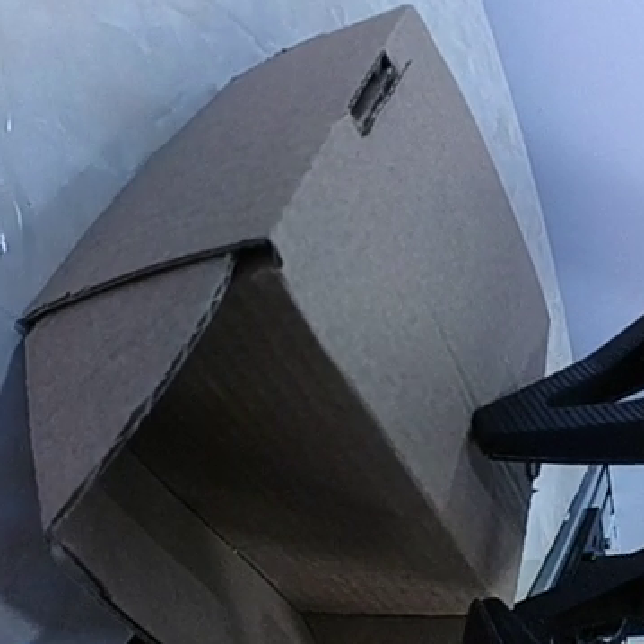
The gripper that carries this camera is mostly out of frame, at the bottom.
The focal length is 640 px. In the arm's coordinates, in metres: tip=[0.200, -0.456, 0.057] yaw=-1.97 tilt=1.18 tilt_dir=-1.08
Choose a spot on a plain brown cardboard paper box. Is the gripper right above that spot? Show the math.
Plain brown cardboard paper box: at (266, 347)
Going straight down, the gripper lands at: (223, 620)
Gap right in the image: about -0.021 m, ignoring height (the point only appears right of the landing spot because of the viewpoint)
Gap up in the image: about 0.042 m
Image right, in the arm's axes = (cos(yaw), sin(yaw)) = (cos(-1.97), sin(-1.97)) = (-0.389, -0.921)
Image up, in the arm's axes = (-sin(yaw), cos(yaw)) = (0.921, -0.389)
Move = gap right * image right + gap up * image up = -0.021 * (-0.389, -0.921) + 0.042 * (0.921, -0.389) = (0.047, 0.003) m
Goal = tip + move = (0.200, -0.456) + (0.047, 0.003) = (0.247, -0.453) m
Length of the move = sqrt(0.047^2 + 0.003^2) = 0.047 m
Lined up (within 0.02 m)? 0.047 >= 0.02, so no
